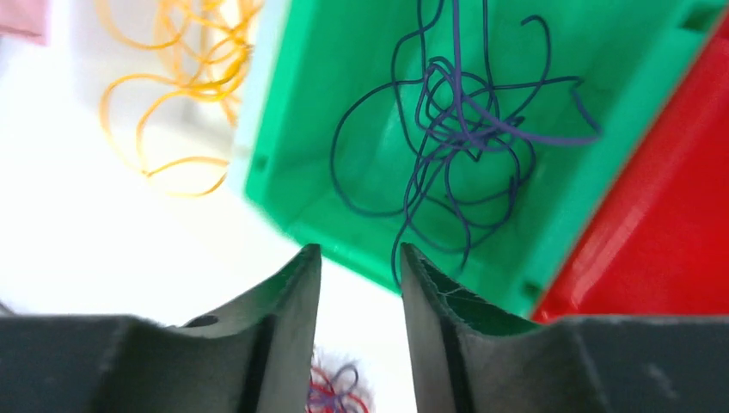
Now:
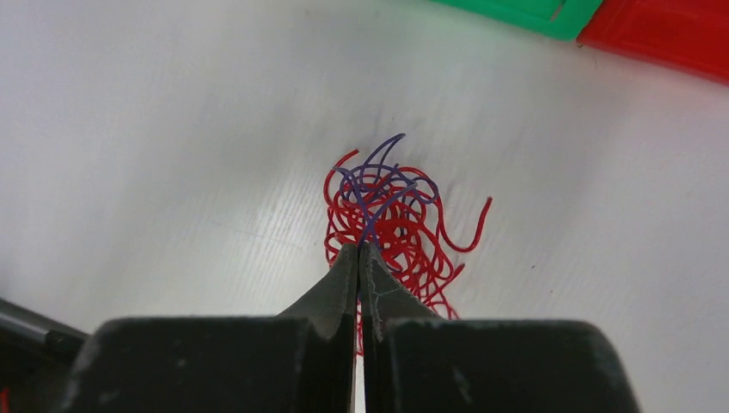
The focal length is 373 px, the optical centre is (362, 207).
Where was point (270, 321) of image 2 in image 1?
on the gripper
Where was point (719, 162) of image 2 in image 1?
out of view
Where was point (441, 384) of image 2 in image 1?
on the gripper
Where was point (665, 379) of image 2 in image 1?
out of view
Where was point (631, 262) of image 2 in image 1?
out of view
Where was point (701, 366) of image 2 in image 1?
out of view
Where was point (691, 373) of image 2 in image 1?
out of view
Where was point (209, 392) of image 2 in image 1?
on the gripper
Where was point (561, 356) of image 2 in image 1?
on the gripper
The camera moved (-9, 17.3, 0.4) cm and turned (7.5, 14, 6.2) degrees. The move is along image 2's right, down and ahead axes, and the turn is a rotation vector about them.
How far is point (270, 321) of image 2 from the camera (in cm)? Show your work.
Match in image 1: it moves with the camera, so can't triangulate
Depth ≈ 3.4 cm
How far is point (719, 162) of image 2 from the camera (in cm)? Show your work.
Match in image 1: out of view, so can't triangulate
Depth ≈ 21.8 cm
